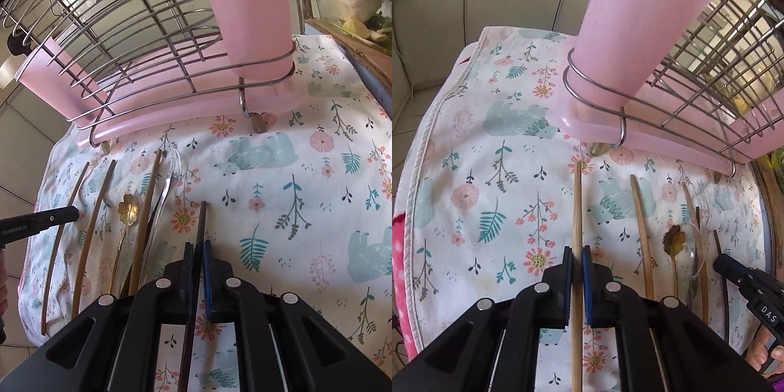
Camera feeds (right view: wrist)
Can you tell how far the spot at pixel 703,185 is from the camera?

19.7 cm

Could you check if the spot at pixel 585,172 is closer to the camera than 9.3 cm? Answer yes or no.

no

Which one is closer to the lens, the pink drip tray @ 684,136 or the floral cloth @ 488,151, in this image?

the floral cloth

